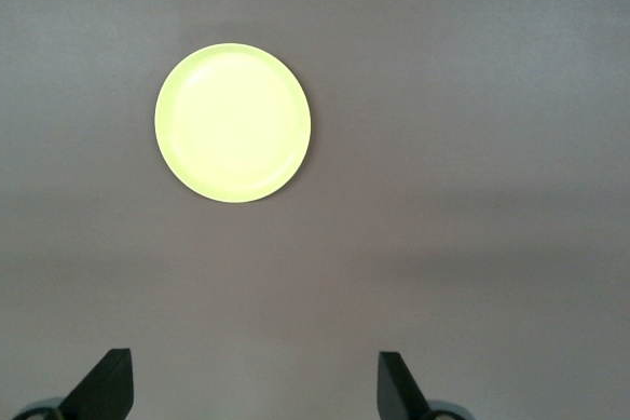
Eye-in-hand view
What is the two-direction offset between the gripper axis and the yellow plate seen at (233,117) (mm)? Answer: It's 50 mm left and 131 mm up.
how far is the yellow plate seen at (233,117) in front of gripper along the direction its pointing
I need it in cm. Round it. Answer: Roughly 35 cm.
